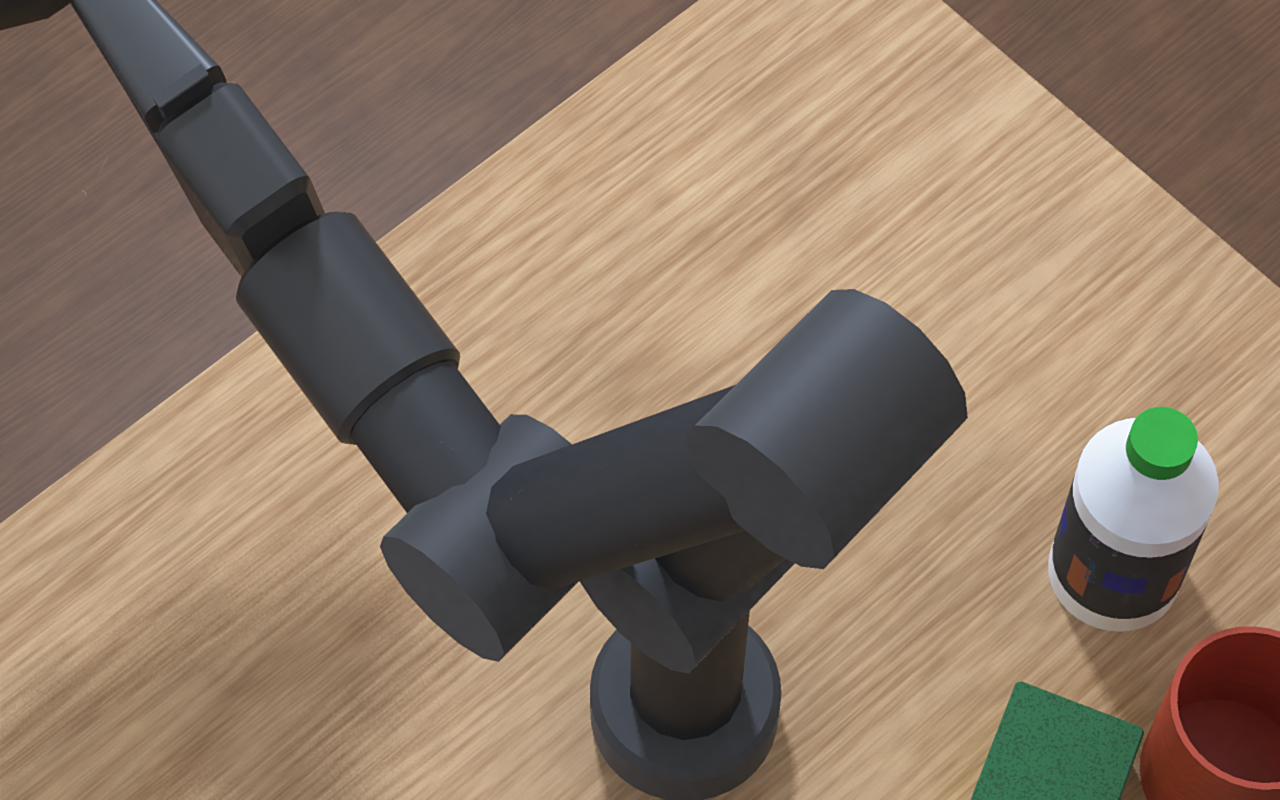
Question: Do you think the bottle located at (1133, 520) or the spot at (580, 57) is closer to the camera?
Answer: the bottle located at (1133, 520)

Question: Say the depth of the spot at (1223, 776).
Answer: It's about 1.24 m away.

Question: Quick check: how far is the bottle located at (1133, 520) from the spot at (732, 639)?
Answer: Somewhere around 0.20 m.

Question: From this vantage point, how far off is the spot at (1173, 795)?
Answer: Looks like 1.29 m.

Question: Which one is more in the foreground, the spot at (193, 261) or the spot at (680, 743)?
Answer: The spot at (680, 743) sits closer.

